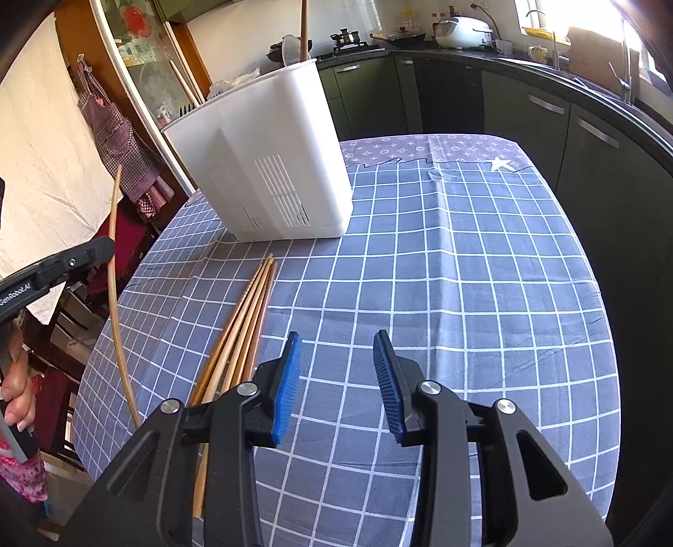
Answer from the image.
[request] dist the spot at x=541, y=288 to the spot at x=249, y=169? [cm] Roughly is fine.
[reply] approx 25 centimetres
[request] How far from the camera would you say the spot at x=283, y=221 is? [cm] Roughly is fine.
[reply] About 24 centimetres.
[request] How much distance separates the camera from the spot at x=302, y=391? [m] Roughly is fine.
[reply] It's 0.16 metres away.
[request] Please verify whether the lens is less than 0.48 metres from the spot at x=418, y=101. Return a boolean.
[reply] False
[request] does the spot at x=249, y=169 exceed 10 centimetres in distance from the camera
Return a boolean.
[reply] True
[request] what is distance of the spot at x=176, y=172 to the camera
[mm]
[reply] Close to 1000 millimetres.
